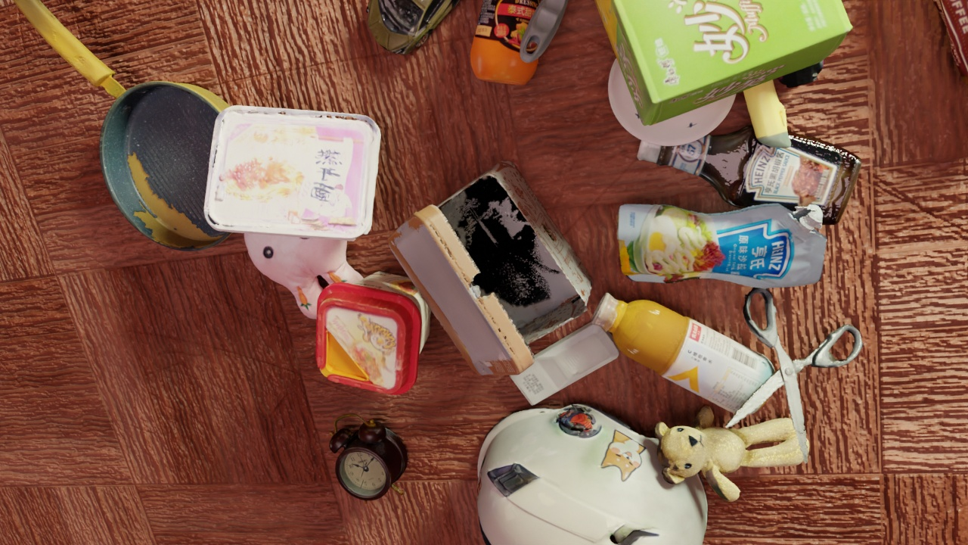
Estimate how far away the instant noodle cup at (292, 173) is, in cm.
74.5
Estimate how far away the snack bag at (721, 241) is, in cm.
67.8
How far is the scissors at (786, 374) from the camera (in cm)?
68.2
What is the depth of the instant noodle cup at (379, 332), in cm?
77.1
